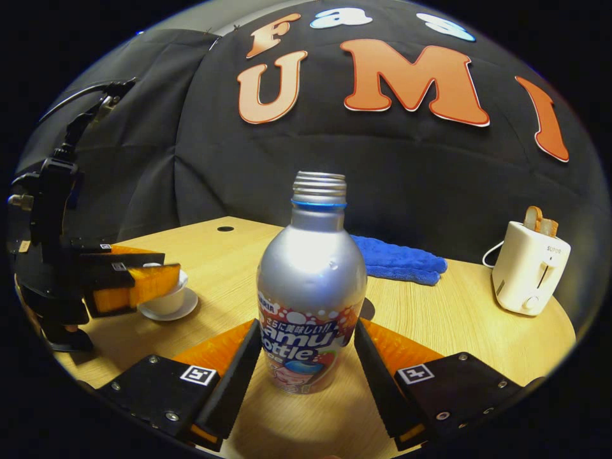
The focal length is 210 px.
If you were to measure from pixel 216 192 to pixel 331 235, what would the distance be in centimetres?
72.8

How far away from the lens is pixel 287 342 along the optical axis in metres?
0.098

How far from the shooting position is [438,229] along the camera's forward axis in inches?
15.92

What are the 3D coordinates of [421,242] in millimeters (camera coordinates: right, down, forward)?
(278, 34, 439)

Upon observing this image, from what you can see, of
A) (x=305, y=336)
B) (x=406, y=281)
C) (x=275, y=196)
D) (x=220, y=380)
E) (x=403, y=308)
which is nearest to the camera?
(x=220, y=380)

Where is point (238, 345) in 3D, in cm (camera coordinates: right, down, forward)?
(-4.0, 7.8, 9.9)

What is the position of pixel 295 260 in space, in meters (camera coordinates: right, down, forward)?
(-0.005, 0.016, 0.093)

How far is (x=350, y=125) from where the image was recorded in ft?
1.377

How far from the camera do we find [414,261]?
344mm

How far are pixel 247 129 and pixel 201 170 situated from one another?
0.959 feet

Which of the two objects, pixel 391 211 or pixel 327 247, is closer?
pixel 327 247

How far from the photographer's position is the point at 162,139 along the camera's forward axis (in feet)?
2.211

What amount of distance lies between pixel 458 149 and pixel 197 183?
2.812 ft

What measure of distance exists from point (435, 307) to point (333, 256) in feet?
0.905

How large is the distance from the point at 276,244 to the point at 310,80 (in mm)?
557

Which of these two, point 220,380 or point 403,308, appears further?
point 403,308

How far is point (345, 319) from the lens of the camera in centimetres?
9.8

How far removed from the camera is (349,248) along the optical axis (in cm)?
10.0

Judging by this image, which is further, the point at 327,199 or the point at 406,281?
the point at 406,281

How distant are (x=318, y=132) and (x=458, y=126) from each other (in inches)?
13.38

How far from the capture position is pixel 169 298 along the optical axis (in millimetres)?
189

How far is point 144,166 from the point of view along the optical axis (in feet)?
2.164

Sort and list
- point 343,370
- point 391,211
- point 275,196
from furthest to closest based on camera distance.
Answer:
point 275,196 > point 391,211 > point 343,370
